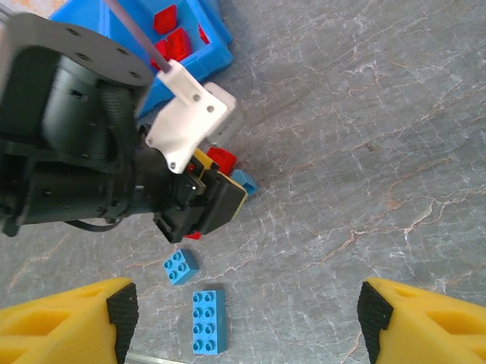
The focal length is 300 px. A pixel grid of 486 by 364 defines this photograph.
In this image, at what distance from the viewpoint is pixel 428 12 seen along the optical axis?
1.066 ft

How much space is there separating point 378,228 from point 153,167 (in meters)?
0.216

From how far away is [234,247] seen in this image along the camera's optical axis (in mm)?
354

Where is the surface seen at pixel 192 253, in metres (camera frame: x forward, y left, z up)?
(0.379, 0.069, -0.095)

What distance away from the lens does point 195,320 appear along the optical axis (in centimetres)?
32.9

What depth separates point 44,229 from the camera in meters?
0.548

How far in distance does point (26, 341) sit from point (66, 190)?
14.1cm

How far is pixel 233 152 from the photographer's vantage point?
15.56 inches

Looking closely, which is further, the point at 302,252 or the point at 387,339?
the point at 302,252

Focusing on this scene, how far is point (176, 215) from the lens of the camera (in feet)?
0.817

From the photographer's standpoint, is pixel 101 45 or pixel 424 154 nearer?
pixel 101 45

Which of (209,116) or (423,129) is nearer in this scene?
(209,116)

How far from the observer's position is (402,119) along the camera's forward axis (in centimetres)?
30.5

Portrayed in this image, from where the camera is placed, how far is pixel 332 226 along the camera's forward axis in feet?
1.008

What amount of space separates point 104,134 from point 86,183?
4.5 cm

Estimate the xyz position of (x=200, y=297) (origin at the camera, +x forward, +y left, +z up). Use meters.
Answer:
(0.332, 0.051, -0.133)

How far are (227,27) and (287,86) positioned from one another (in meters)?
0.173

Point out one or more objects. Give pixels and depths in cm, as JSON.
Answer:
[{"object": "long blue brick", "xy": [209, 322], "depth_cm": 32.0}]
